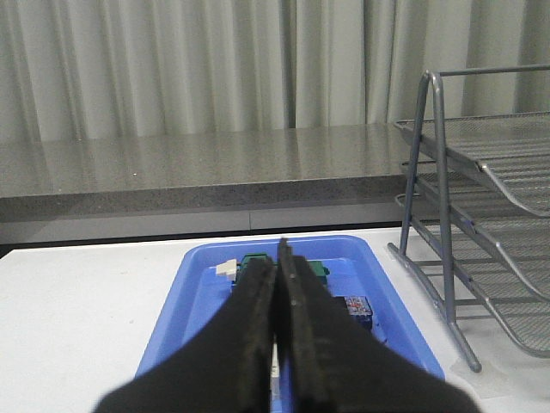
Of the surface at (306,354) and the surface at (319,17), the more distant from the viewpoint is the surface at (319,17).
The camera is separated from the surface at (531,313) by 45.6 centimetres.
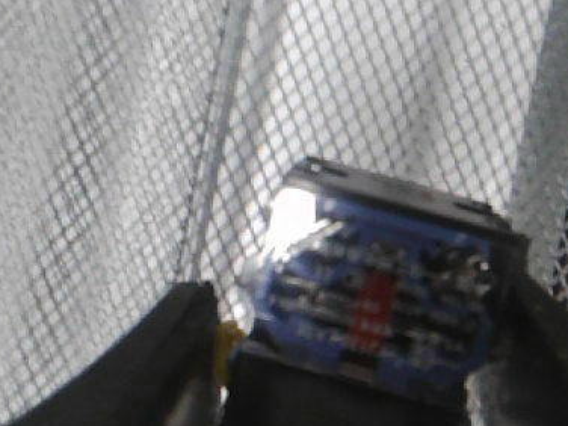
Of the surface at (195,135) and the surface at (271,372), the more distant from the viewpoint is the surface at (195,135).
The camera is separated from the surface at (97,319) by 25.8 centimetres.
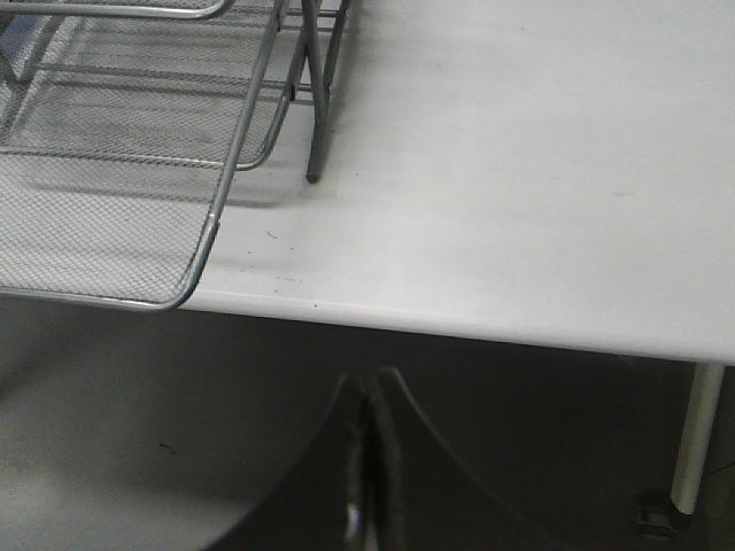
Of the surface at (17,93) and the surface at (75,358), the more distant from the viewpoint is the surface at (75,358).
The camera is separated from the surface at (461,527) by 6.3 centimetres.
